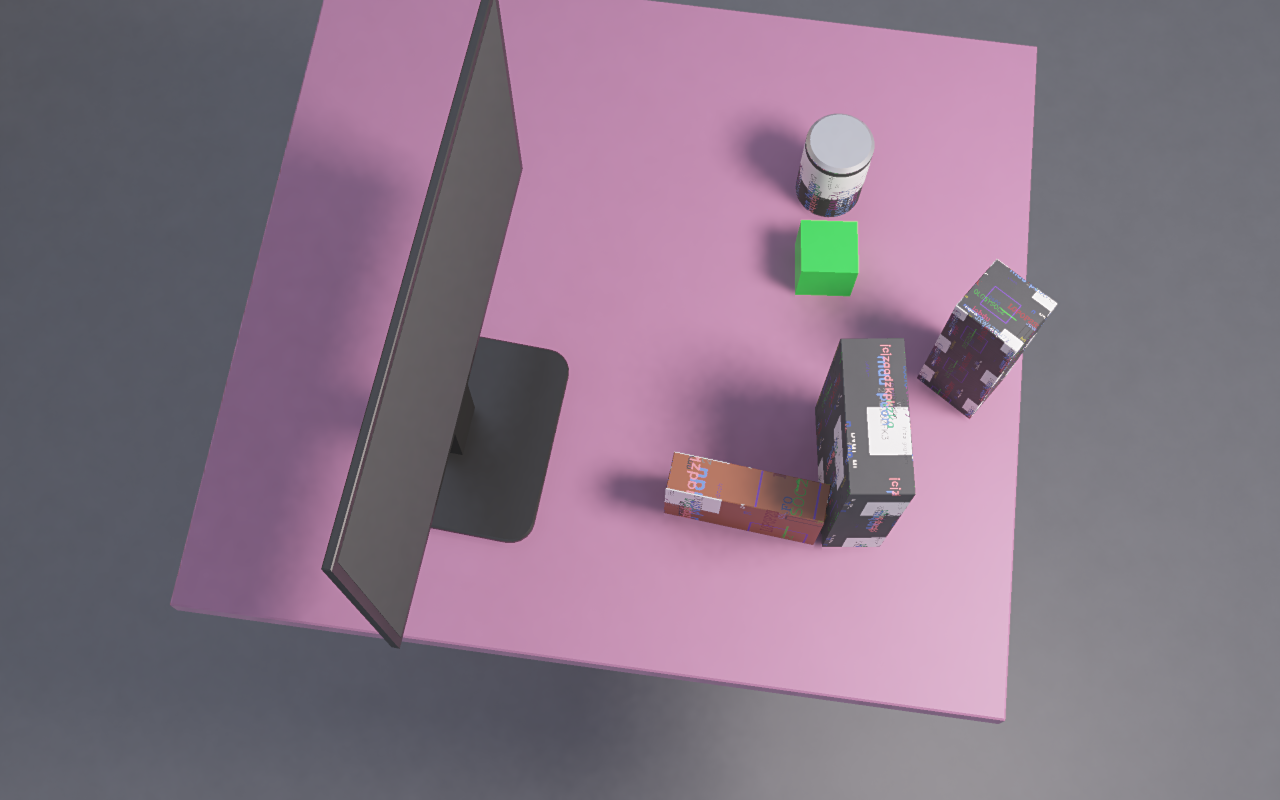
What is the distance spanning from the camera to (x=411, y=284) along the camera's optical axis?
1.085 meters

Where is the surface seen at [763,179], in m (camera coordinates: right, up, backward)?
(0.142, 0.254, -1.624)

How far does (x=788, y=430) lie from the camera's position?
1519 mm

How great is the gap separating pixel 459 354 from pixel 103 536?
4.032ft

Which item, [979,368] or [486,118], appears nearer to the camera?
[486,118]

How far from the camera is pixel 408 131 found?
1.642 metres

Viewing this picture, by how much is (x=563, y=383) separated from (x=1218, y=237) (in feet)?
4.905

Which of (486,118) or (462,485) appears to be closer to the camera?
(486,118)

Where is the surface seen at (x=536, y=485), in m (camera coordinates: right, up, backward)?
(-0.109, -0.090, -1.486)

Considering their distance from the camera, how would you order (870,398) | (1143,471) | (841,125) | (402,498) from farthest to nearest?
(1143,471)
(841,125)
(870,398)
(402,498)

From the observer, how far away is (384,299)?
156.9cm

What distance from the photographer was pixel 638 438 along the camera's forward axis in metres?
1.515

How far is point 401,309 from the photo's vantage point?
1.077 metres

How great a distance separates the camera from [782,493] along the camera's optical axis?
4.592 ft

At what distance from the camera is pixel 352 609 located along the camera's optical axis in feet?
4.757

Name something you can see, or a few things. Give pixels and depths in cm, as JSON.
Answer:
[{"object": "box", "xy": [746, 498], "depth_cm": 139.8}]

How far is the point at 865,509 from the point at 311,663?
119.5cm

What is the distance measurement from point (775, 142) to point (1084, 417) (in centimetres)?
100.0
